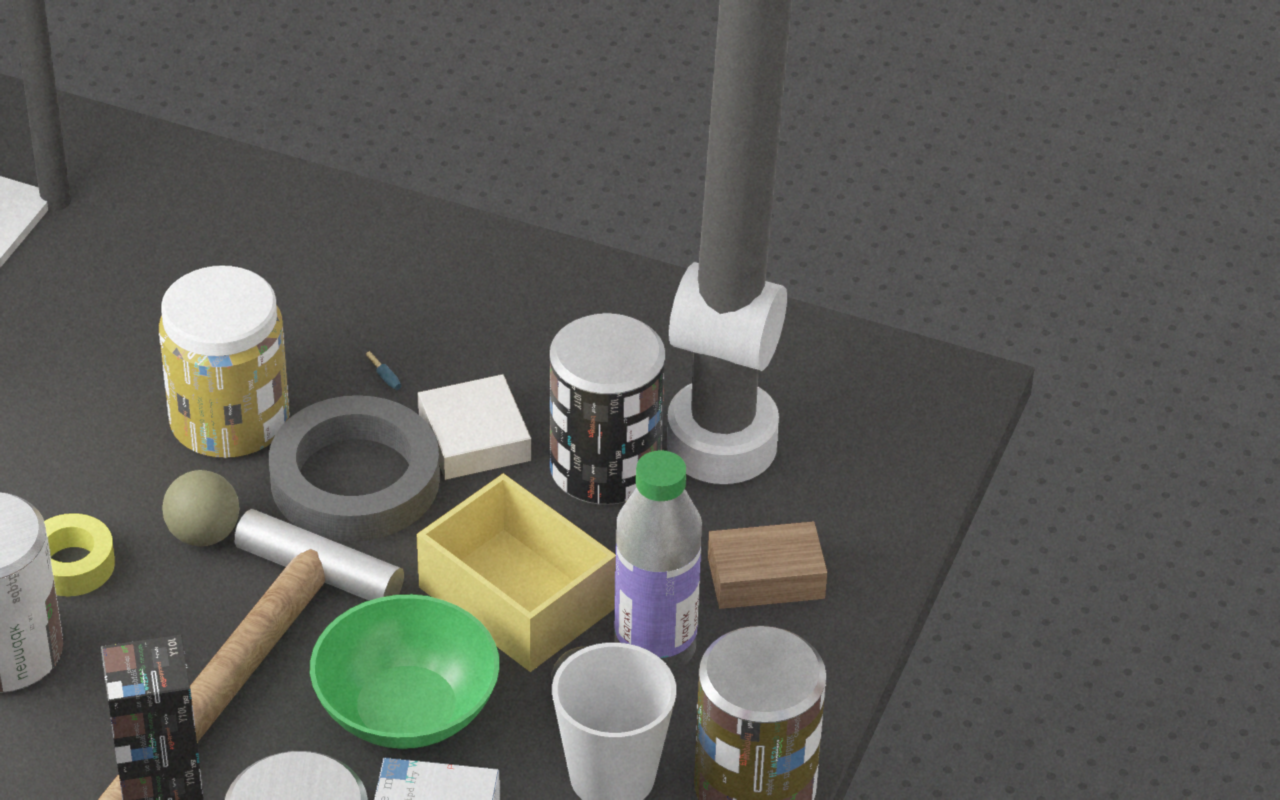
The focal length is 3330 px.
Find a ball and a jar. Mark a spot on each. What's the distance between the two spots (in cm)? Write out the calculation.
Ball: pixel (200, 508), depth ≈ 211.8 cm
Jar: pixel (223, 361), depth ≈ 214.5 cm
Difference across the image ≈ 9.5 cm
Depth difference = 214.5 - 211.8 = 2.7 cm
Total distance = √(difference across the image² + depth difference²) = √(9.5² + 2.7²) = 9.9 cm
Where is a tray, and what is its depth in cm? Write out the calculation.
Pixel: (518, 570)
Edge pixels: (444, 515), (589, 626)
Size in the image = √((589 - 444)² + (626 - 515)²) = 183 px
Actual size ≈ 11.6 cm
Distance = focal length × actual size / size in the image = 3330 × 11.6 / 183 = 211.1 cm
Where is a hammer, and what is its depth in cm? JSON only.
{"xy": [279, 606], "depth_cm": 208.3}
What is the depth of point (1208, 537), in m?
3.062
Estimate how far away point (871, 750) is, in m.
2.873
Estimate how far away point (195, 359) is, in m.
2.146
